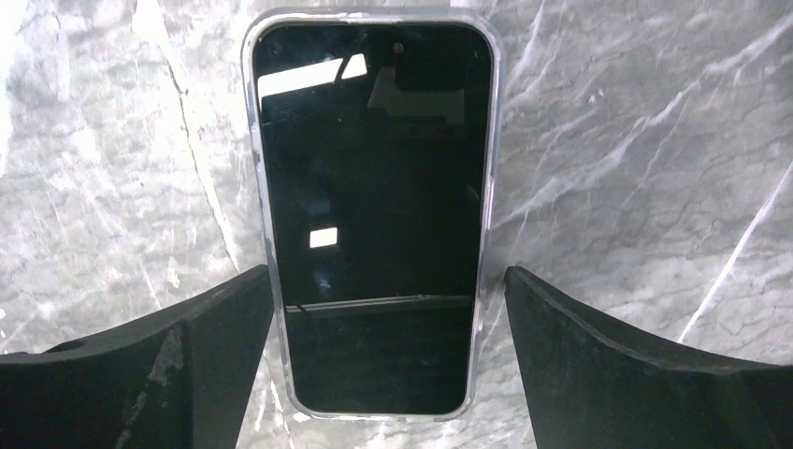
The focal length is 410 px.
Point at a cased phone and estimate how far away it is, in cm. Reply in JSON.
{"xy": [372, 81], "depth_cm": 12.6}
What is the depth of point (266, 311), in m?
0.140
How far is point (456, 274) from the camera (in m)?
0.150
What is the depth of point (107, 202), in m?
0.144
